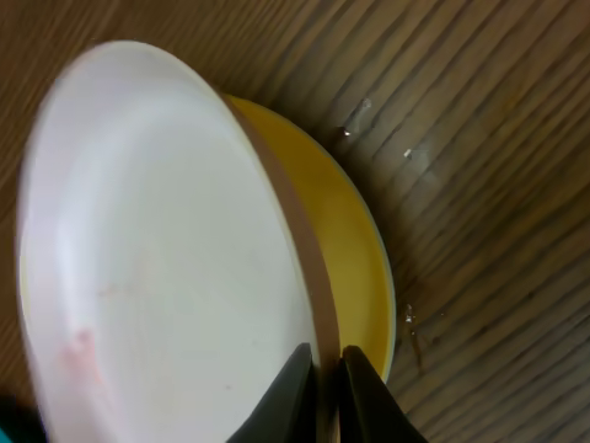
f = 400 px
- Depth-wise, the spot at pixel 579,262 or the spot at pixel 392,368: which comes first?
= spot at pixel 579,262
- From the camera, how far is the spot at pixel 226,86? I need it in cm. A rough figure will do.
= 19
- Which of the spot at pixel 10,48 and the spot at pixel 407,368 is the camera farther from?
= spot at pixel 10,48
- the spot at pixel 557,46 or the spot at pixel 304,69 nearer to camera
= spot at pixel 557,46
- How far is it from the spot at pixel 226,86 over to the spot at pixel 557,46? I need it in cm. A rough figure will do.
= 14
